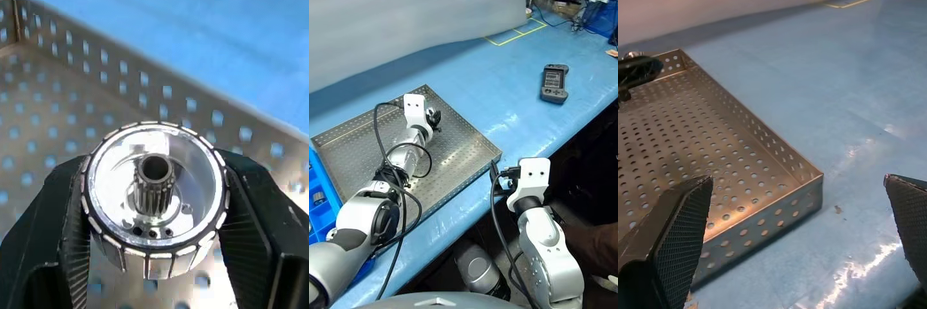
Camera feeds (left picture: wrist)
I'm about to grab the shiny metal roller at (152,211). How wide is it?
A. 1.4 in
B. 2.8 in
A

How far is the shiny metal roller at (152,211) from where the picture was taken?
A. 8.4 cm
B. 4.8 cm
A

